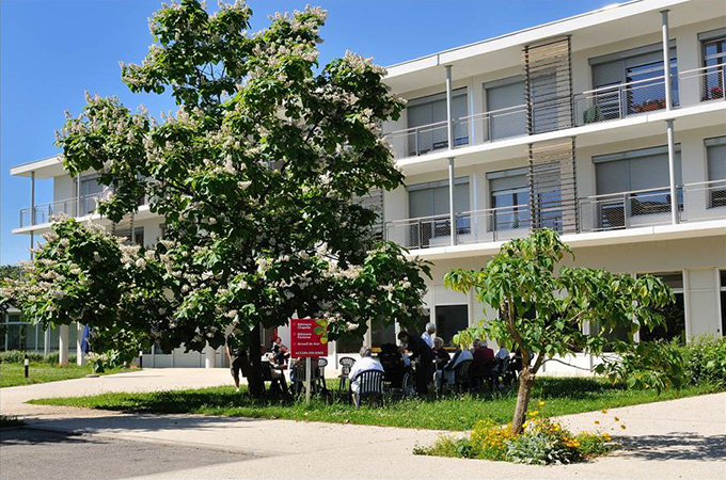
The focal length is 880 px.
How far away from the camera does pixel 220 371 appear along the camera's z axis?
114ft

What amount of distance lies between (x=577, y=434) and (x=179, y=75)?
12.5 m

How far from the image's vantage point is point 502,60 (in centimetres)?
2933

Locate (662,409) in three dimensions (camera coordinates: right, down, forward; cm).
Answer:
(506, 286, 1484)

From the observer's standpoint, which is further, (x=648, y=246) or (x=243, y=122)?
(x=648, y=246)

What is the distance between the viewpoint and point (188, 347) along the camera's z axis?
17.9m

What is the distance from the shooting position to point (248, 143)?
1745 cm

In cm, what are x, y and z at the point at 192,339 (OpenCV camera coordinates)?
(-348, 204, 1792)

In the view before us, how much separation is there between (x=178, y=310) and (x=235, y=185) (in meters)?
2.75

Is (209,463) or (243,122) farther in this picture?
(243,122)

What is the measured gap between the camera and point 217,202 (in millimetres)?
17719

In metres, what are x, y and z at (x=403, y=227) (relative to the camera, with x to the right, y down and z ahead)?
(1.46, -0.45, 31.98)

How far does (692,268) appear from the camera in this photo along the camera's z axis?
25.3 meters

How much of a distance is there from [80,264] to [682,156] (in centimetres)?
1781

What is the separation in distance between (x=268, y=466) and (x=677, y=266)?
19015mm

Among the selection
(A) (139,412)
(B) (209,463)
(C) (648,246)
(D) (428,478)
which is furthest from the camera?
(C) (648,246)

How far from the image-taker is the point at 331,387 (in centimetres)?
2098

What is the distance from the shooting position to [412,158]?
101ft

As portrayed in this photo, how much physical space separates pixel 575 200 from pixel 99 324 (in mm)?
15455

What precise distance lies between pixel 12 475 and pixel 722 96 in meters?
22.0

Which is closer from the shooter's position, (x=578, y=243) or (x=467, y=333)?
(x=467, y=333)

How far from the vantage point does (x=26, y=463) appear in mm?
10734

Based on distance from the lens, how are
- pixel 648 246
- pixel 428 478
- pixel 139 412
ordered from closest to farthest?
pixel 428 478, pixel 139 412, pixel 648 246
